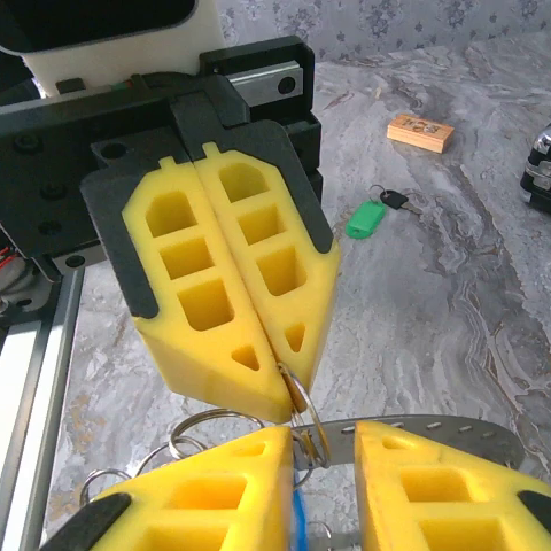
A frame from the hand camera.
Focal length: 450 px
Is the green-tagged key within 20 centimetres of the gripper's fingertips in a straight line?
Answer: Nope
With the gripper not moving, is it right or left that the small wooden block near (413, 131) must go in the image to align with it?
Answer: Left
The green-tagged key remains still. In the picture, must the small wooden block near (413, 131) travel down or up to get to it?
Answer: Down
